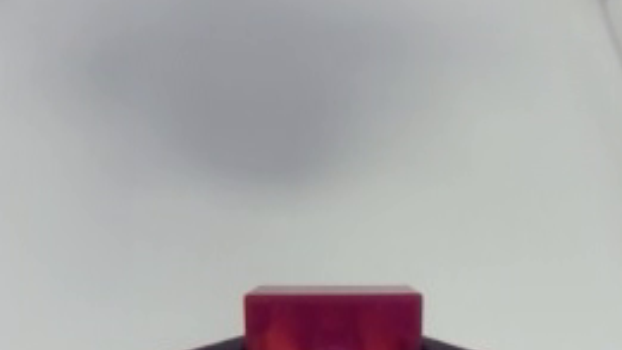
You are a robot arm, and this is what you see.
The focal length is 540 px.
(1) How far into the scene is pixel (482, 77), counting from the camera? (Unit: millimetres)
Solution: 220 mm
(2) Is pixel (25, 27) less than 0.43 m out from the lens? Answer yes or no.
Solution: yes
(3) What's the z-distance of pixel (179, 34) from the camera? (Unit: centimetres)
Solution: 21.7 cm
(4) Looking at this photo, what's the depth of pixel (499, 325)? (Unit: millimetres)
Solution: 197 mm
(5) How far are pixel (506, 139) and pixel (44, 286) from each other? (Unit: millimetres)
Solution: 196 mm
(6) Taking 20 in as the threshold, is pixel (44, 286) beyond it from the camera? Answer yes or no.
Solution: no
